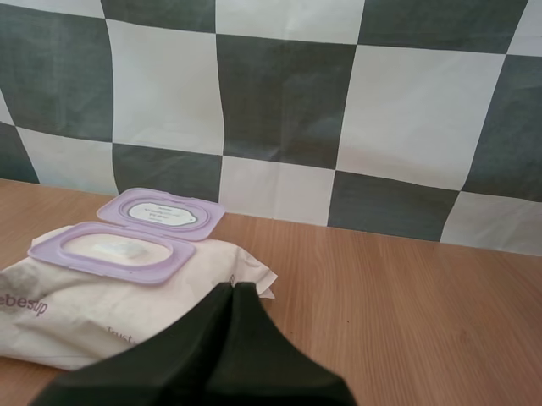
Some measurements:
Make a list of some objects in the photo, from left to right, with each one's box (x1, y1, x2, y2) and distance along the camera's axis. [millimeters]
1. black and white checkered cloth: [0, 0, 542, 255]; 382 mm
2. wet wipes package: [0, 223, 277, 370]; 220 mm
3. wet wipes package: [28, 188, 224, 284]; 277 mm

